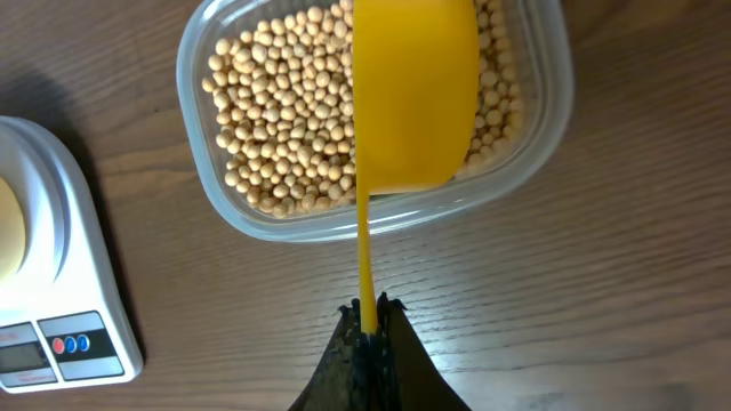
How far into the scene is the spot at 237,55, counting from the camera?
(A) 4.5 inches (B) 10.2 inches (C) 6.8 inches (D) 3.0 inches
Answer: (C) 6.8 inches
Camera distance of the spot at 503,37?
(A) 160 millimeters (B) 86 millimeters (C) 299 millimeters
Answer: (A) 160 millimeters
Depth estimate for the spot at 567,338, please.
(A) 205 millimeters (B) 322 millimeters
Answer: (A) 205 millimeters
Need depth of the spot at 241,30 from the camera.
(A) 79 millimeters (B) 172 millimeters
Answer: (B) 172 millimeters
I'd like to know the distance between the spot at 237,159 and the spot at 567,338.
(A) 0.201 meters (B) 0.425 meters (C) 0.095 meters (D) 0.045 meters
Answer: (A) 0.201 meters
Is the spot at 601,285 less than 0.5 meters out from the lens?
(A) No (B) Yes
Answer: (B) Yes
